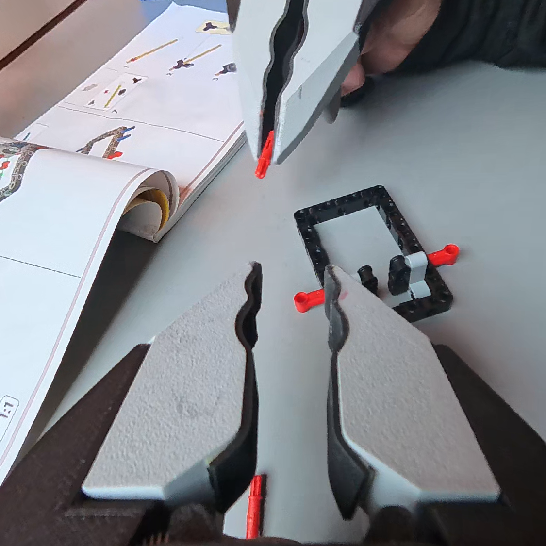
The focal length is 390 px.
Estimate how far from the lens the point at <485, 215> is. Approximately 21.3 centimeters.
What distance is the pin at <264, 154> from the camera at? Approximately 18.5 centimeters.
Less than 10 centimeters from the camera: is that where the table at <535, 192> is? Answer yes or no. No.
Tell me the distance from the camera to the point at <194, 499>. Approximately 6.4 centimeters.
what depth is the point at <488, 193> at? Approximately 22.1 centimeters.
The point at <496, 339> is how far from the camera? Approximately 17.0 centimeters.
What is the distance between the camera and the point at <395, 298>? Approximately 19.2 centimeters.
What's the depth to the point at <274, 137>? Approximately 18.4 centimeters.
